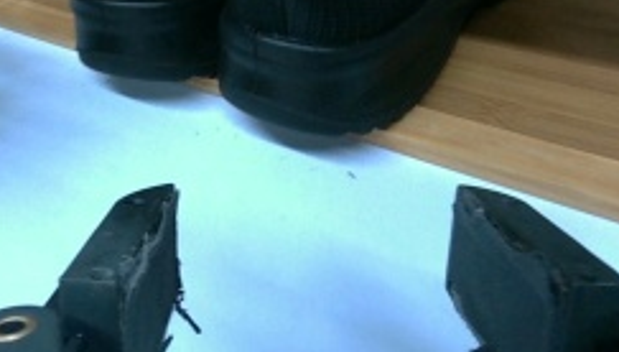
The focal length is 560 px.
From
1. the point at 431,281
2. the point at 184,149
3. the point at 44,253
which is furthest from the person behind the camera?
the point at 184,149

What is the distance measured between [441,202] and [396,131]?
0.116 ft

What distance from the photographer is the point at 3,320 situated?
0.216 ft

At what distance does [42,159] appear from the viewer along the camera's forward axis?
0.817 ft

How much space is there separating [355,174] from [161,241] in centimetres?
14.7

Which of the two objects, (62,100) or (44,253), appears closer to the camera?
(44,253)

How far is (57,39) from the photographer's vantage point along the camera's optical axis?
30.9 centimetres

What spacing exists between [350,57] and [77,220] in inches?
5.01

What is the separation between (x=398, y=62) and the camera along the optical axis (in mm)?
215

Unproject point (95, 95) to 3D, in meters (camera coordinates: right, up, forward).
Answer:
(-0.110, 0.041, 0.277)

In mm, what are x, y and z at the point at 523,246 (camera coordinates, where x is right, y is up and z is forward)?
(31, -10, 82)

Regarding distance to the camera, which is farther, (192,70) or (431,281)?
(192,70)

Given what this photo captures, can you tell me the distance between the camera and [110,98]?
0.27 meters

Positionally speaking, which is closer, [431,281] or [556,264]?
[556,264]

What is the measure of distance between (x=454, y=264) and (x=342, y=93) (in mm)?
115

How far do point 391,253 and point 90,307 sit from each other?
14.2 cm

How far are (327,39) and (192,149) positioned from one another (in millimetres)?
83

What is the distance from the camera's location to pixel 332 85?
205 millimetres

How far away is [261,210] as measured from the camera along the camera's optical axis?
21.7 cm

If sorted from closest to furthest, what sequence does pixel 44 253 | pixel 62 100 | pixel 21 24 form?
pixel 44 253 < pixel 62 100 < pixel 21 24

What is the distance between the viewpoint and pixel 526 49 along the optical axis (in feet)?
0.86

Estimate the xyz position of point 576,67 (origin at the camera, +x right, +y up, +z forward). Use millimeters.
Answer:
(115, 47, 250)

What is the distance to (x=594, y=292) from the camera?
7.1 centimetres
